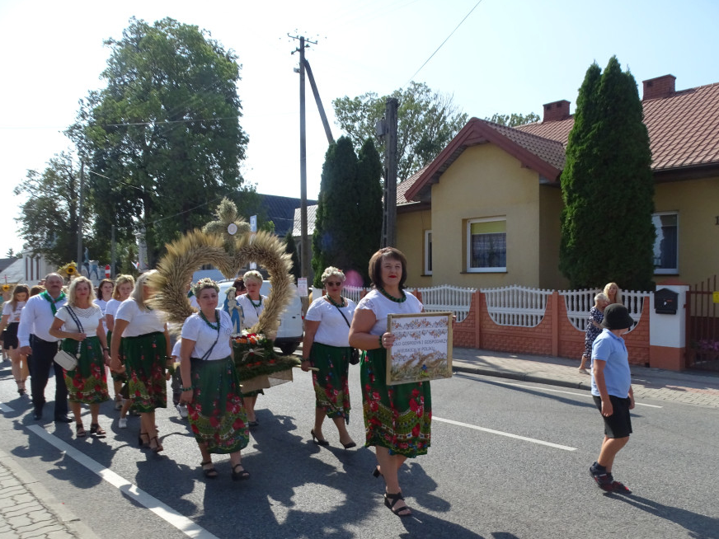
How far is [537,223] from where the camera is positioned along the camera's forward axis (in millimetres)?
15148

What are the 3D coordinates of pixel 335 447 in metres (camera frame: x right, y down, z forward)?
(-0.25, 1.82, 6.10)

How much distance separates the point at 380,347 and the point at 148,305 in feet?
9.46

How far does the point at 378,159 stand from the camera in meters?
19.7

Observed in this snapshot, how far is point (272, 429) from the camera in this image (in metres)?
6.86

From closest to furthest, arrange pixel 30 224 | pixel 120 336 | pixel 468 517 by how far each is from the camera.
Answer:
pixel 468 517, pixel 120 336, pixel 30 224

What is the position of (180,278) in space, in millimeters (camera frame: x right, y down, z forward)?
(-1821, 97, 6067)

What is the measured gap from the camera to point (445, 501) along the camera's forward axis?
456cm

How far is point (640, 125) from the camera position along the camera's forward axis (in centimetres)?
1264

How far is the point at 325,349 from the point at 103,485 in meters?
2.29

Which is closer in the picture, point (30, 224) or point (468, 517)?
point (468, 517)

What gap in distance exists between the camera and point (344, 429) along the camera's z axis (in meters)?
5.99

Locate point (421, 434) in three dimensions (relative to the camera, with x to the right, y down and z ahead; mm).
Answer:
(450, 1194, 4296)

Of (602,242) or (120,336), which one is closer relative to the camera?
(120,336)

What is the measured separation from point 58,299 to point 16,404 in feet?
6.89

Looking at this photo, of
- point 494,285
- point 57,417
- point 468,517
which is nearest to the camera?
point 468,517

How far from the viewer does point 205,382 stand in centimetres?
506

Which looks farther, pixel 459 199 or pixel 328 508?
pixel 459 199

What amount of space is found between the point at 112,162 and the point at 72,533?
33.3 m

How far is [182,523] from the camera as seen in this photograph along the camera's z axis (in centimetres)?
425

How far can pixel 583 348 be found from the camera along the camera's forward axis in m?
12.1

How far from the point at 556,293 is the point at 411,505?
912 centimetres

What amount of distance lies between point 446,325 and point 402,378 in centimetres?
54
